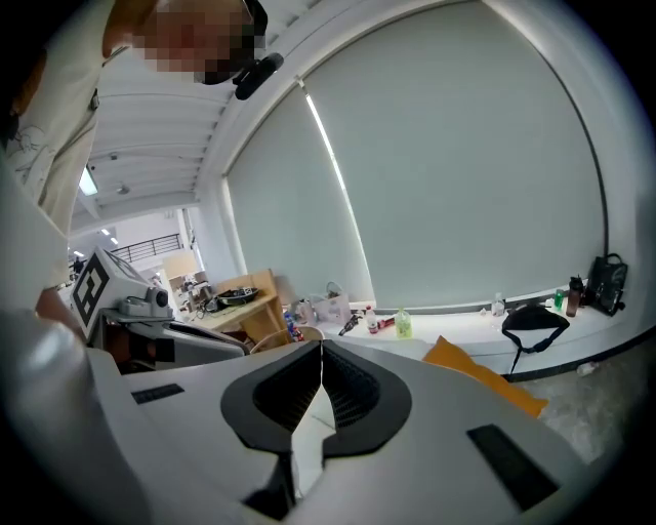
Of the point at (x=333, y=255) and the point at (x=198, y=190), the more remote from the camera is the point at (x=198, y=190).
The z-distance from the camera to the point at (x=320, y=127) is 0.97 m.
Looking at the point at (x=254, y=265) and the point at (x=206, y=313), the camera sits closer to the point at (x=206, y=313).
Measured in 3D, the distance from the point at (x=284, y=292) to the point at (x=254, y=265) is 0.58 m.
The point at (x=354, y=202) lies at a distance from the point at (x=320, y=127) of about 0.67 m.
